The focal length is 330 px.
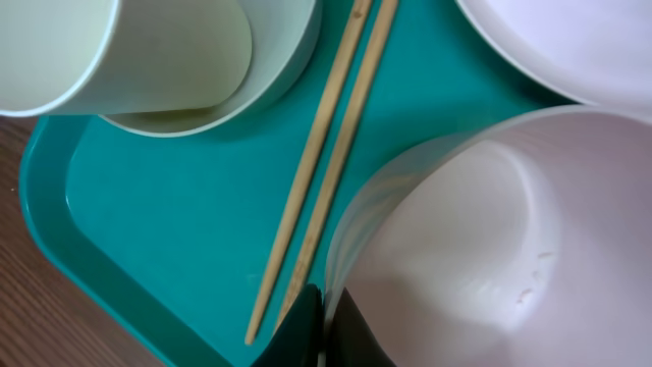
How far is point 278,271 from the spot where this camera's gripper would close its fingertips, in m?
0.080

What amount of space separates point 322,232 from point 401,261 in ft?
0.153

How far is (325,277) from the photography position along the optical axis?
0.157 m

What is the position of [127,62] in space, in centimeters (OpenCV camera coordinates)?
(-5.1, -3.1, 8.6)

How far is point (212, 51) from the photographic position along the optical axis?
0.118m

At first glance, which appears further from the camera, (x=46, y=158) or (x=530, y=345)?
(x=46, y=158)

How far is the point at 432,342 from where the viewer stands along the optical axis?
0.129 m

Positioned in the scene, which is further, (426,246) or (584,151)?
(426,246)

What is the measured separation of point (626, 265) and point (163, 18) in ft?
0.552

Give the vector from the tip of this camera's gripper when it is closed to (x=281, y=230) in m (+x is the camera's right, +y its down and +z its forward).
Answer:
(-0.020, -0.011, 0.070)

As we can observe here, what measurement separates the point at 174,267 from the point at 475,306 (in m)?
0.155

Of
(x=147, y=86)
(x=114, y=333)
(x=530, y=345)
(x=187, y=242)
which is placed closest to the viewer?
(x=147, y=86)

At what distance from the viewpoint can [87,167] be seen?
0.194 metres

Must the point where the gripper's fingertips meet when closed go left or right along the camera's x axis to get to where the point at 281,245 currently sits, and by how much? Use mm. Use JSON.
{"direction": "left", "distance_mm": 21}

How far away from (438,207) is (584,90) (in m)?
0.067

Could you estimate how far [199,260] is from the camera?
0.182 meters

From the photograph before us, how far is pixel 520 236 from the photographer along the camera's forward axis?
129 mm

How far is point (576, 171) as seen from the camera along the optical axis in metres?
0.114

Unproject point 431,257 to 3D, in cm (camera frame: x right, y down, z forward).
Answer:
(4.3, 3.0, 13.2)

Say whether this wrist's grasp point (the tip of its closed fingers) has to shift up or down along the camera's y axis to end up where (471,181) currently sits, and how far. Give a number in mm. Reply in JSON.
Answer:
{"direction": "up", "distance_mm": 35}

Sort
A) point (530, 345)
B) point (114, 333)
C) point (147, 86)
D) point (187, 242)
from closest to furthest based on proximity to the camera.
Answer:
1. point (147, 86)
2. point (530, 345)
3. point (187, 242)
4. point (114, 333)

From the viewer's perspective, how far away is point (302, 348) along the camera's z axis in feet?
0.198

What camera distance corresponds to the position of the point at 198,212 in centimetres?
17.9

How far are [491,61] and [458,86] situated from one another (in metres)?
0.016

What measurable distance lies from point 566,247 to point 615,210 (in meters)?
0.021

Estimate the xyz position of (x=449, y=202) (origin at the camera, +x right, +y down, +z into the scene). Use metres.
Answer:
(0.050, 0.008, 0.130)
